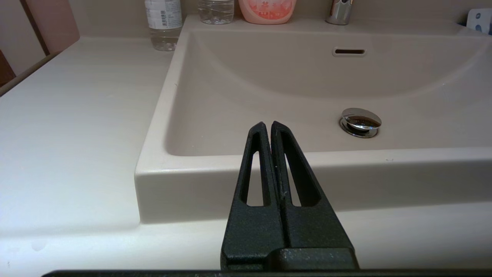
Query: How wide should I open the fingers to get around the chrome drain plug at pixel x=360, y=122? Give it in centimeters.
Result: 6.5 centimeters
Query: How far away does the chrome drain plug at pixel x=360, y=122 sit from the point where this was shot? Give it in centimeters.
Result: 41.4 centimeters
